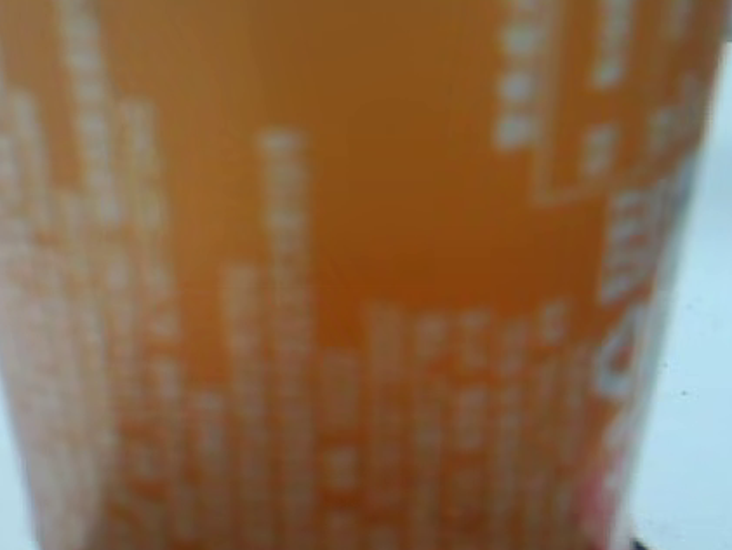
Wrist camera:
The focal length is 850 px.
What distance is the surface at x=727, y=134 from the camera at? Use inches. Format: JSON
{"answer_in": 15.7}

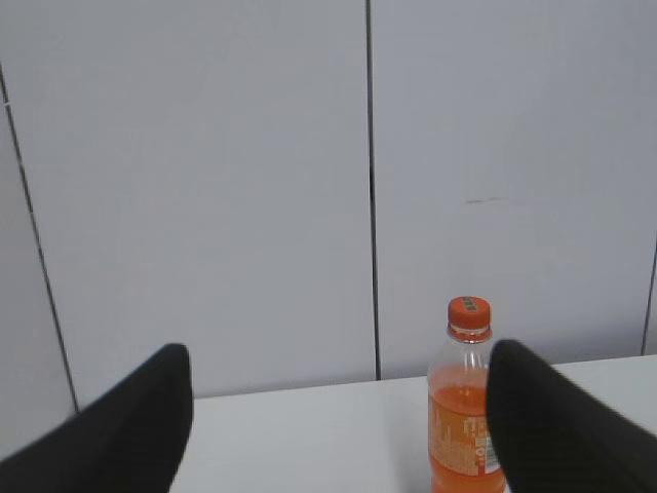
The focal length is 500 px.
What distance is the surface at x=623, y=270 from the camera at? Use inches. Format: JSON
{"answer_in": 26.8}

